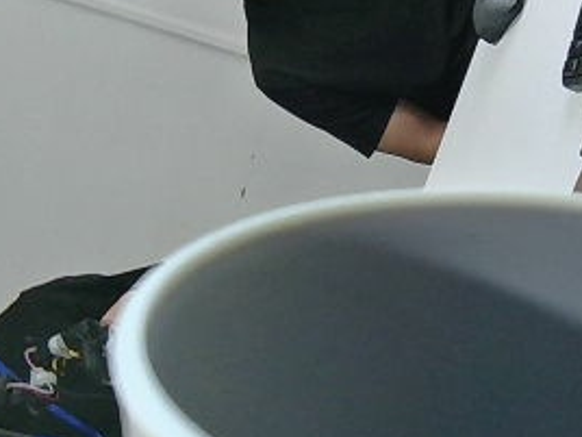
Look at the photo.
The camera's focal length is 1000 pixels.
Query: Range to the spot at 174,416?
Result: 0.095 m
Query: Between the spot at 487,79 and the spot at 535,392, what's closest to the camera?
Result: the spot at 535,392
Query: Depth of the spot at 491,418 from the viewer?
Result: 0.141 m
Query: How far off is the spot at 235,242 from whoever took this picture?
Result: 0.127 m
